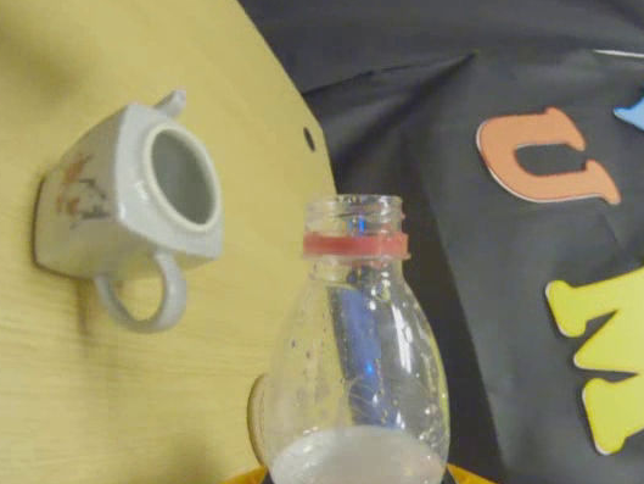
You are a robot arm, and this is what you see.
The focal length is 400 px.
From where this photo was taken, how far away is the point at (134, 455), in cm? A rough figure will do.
Estimated at 13 centimeters.
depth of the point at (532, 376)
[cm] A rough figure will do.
48 centimeters or so.
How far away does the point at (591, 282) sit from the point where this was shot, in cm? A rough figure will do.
I'd estimate 54 centimeters.
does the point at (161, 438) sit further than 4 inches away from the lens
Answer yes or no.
yes
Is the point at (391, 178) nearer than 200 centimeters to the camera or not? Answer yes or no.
yes
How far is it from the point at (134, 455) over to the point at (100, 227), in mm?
~106 millimeters
